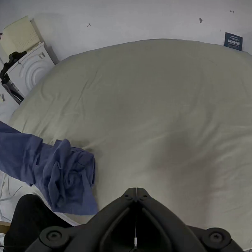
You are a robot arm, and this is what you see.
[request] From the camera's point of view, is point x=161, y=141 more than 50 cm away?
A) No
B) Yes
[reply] A)
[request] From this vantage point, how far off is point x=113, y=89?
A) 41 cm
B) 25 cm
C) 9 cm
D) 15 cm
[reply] A)
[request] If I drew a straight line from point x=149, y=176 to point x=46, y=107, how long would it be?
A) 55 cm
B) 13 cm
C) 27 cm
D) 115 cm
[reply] A)
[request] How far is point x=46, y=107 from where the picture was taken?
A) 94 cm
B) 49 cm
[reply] B)
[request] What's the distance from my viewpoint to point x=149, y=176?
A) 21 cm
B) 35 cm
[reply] A)
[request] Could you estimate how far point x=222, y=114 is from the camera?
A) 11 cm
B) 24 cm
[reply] B)
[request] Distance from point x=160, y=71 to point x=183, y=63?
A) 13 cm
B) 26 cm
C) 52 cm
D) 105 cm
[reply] A)
